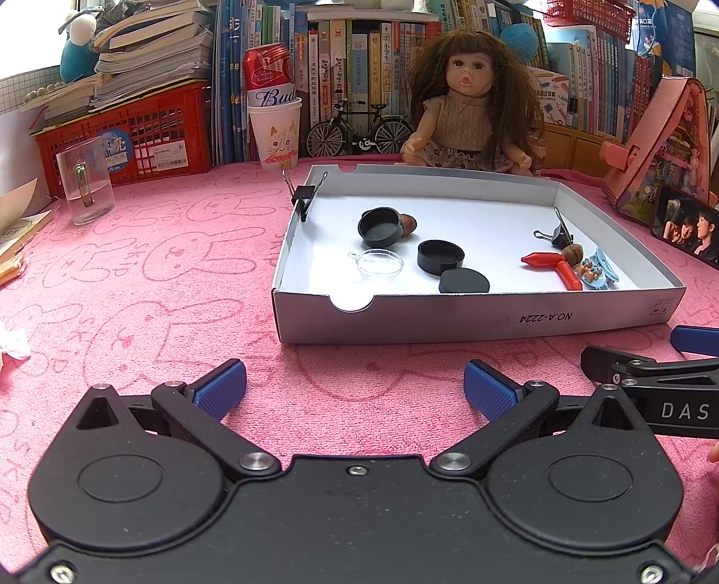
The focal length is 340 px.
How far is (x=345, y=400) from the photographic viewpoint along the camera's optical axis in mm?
150

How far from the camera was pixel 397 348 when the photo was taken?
175 millimetres

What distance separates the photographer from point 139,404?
0.083 meters

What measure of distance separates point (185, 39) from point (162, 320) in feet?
1.421

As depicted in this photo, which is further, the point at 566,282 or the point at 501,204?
the point at 501,204

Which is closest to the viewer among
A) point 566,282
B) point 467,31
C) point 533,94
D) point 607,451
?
point 607,451

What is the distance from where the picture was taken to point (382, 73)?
470 mm

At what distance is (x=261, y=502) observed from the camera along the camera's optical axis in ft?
0.157

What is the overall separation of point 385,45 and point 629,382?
1.803 ft

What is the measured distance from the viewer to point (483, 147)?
0.422 meters

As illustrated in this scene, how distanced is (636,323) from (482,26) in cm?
54.8

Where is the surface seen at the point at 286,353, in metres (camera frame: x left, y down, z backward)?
(0.038, 0.037, -0.173)

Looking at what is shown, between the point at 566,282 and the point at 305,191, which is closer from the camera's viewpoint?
the point at 566,282

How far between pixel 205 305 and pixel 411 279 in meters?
0.140

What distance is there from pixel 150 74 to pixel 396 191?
1.385 ft

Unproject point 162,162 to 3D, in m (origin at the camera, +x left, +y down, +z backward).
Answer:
(0.319, -0.198, -0.456)

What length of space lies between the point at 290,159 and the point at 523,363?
1.354 feet

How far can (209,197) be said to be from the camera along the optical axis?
1.222 ft

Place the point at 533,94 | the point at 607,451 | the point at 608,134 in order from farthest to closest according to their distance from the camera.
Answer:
the point at 608,134, the point at 533,94, the point at 607,451

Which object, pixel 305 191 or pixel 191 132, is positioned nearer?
pixel 305 191

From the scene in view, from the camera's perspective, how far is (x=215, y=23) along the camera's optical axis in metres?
0.361

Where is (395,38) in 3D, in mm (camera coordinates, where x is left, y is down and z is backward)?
(-60, -392, -430)

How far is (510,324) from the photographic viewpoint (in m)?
0.171
